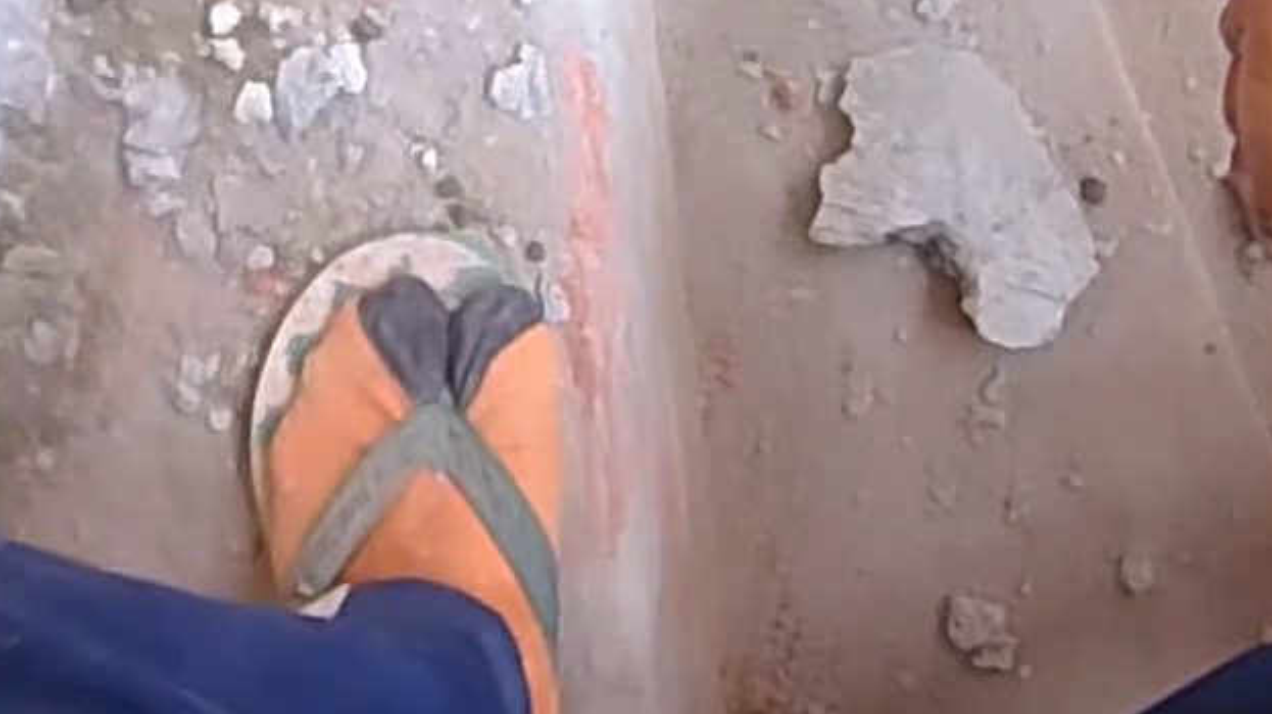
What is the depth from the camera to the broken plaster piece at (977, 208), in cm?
72.0
